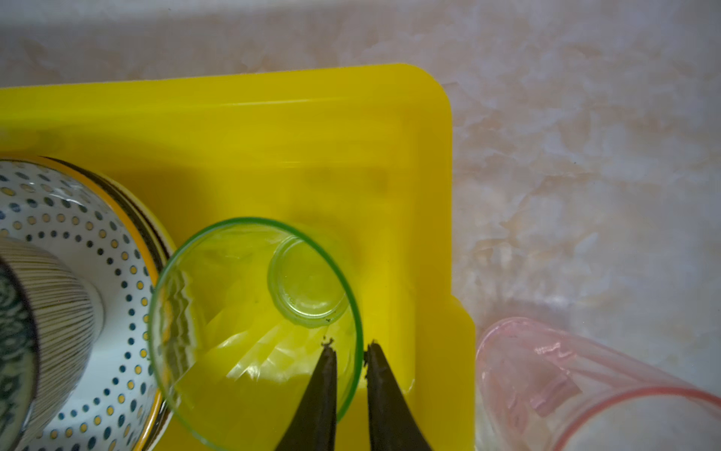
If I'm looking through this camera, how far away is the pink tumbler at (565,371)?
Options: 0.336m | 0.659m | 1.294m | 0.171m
0.171m

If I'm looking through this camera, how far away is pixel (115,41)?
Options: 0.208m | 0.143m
0.208m

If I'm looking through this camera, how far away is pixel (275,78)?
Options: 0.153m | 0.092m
0.092m

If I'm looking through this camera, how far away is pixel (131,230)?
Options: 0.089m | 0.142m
0.142m

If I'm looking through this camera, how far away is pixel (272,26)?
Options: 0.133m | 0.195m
0.195m

